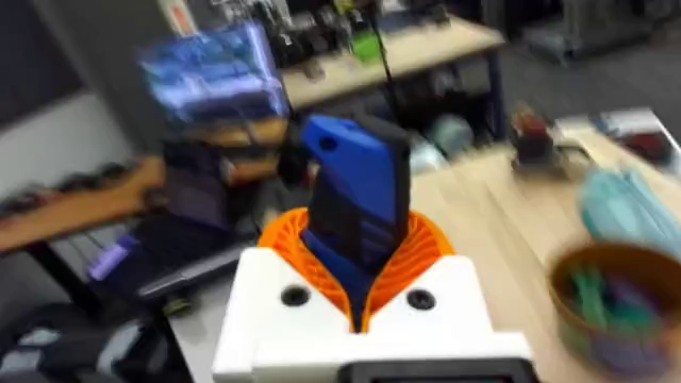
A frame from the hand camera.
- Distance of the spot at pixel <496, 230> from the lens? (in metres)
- 0.688 metres
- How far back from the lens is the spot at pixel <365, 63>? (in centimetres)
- 252.6 centimetres
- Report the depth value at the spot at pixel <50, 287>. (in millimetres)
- 2283 millimetres
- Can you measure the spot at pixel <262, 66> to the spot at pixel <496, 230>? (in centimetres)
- 106.3 centimetres
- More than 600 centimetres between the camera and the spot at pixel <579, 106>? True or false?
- false
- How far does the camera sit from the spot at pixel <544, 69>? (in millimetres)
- 3549 millimetres
